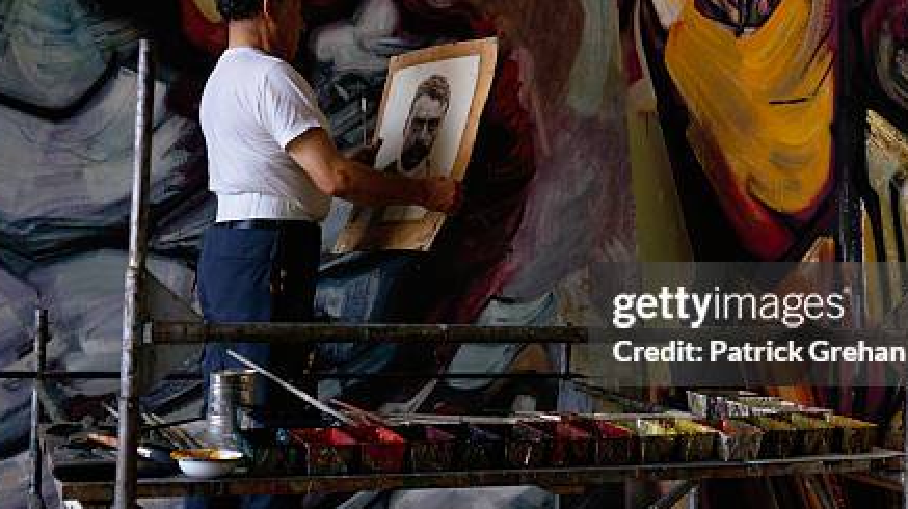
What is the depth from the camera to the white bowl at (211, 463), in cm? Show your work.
Opposite edges: (173, 458), (243, 455)
True size across the view ≈ 11.4 cm
Size in pixels = √((243 − 173)² + (458 − 455)²) = 70 px
Focal length ≈ 1210 px
Depth = focal length × true size / size in pixels = 1210 × 11.4 / 70 = 197.1 cm
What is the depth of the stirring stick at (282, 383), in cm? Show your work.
Opposite edges: (227, 349), (353, 425)
True size across the view ≈ 28.0 cm
Size in pixels = √((353 − 227)² + (425 − 349)²) = 147 px
Depth = focal length × true size / size in pixels = 1210 × 28.0 / 147 = 230.5 cm
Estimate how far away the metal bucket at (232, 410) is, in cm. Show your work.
Opposite edges: (232, 369), (232, 442)
True size across the view ≈ 14.0 cm
Size in pixels = 442 − 369 = 73 px
Depth = focal length × true size / size in pixels = 1210 × 14.0 / 73 = 232.1 cm
